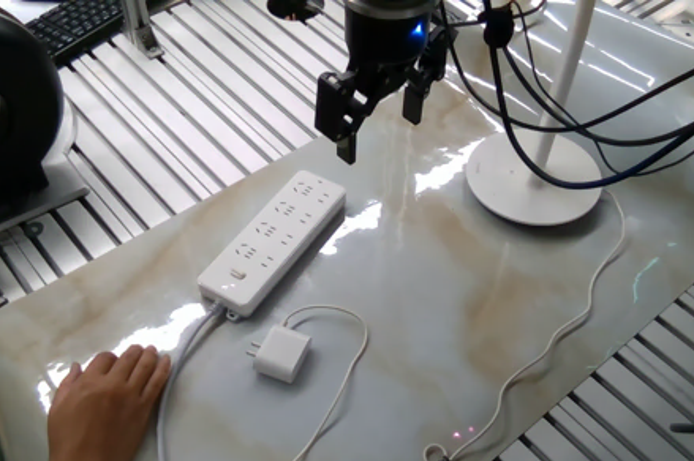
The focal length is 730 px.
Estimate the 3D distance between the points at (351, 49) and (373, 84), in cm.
3.9
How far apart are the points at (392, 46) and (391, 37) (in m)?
0.009
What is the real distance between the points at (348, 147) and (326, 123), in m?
0.042
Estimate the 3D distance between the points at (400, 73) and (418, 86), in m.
0.029
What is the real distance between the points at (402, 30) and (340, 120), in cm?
9.8
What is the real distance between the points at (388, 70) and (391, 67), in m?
0.004
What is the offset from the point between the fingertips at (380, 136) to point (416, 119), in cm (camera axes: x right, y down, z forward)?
3.8, -2.0, 0.8
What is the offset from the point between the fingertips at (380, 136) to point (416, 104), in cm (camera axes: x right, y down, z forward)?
3.7, -3.1, -0.4
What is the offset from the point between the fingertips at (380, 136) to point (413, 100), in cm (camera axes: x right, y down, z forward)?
3.3, -3.6, -0.4
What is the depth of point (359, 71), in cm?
64.7
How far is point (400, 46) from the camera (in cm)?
62.3
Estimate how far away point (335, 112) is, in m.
0.655
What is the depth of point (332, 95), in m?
0.643
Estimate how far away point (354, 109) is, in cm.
67.6
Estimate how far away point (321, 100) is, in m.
0.659
